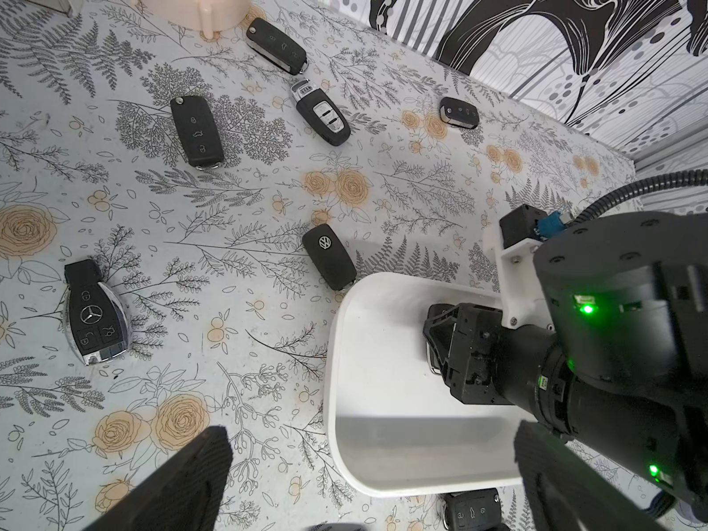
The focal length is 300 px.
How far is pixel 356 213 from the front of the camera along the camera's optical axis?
347 mm

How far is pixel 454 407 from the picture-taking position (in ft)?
1.071

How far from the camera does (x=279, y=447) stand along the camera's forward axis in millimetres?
263

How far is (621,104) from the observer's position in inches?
21.35

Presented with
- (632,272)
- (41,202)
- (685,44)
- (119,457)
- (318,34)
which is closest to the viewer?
(632,272)

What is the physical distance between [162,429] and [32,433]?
0.252 feet

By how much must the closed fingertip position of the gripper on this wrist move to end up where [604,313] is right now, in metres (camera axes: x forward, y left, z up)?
(0.020, -0.096, 0.033)

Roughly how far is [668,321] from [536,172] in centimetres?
45.5

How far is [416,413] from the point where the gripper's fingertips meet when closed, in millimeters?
243

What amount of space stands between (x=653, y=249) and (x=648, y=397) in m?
0.059

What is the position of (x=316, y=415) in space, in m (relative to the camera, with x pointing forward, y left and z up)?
(0.279, 0.034, -0.131)

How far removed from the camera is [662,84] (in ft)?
1.649

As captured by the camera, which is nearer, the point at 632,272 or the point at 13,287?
the point at 632,272

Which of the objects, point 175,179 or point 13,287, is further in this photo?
point 175,179

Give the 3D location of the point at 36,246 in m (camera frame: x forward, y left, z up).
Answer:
(0.240, 0.243, 0.014)

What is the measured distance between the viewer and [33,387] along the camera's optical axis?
22.1cm

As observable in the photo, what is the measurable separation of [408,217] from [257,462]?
0.284 m

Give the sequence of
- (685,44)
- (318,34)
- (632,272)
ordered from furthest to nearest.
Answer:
(685,44) → (318,34) → (632,272)

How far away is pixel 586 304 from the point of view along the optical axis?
0.118 metres

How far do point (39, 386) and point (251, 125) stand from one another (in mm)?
270

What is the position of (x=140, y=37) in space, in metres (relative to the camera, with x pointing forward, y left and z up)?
(0.307, 0.211, 0.211)

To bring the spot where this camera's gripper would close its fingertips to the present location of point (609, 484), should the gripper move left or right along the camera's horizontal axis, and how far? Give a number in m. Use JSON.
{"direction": "right", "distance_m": 0.048}

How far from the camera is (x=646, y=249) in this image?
0.113m

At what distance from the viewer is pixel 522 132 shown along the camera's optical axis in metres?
0.500

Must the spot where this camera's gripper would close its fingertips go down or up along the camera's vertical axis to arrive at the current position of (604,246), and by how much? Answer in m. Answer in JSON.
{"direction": "up", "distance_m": 0.059}

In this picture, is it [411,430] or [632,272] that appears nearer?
[632,272]
